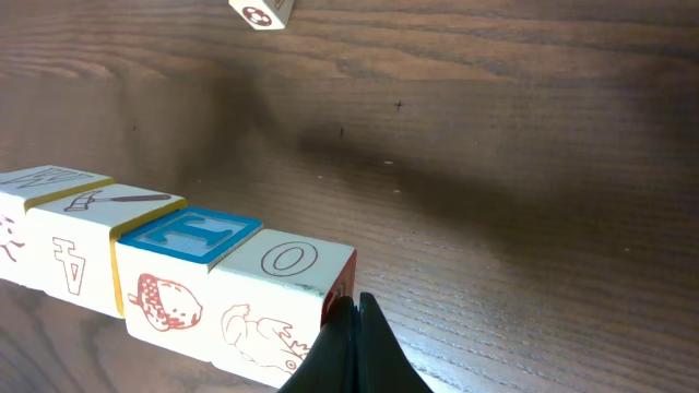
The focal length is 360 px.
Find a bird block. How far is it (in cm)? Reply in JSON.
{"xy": [277, 283], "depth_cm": 8.9}
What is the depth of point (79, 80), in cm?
37.8
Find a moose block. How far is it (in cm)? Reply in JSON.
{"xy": [79, 223], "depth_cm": 11.0}
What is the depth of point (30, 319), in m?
0.320
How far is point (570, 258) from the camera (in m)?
0.160
